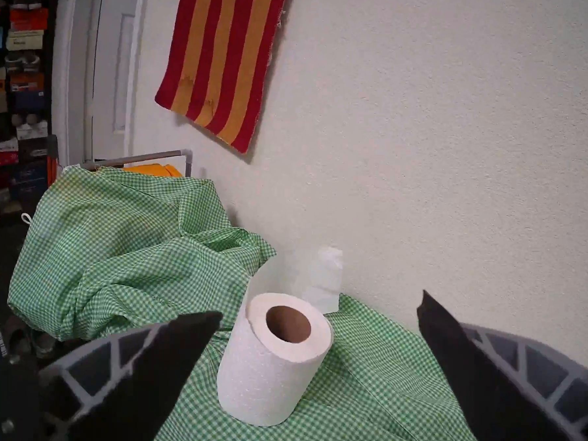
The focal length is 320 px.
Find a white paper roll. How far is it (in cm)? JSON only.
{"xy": [250, 377], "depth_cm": 27.3}
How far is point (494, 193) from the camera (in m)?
0.40
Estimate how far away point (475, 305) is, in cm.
44.7
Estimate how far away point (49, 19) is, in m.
1.36
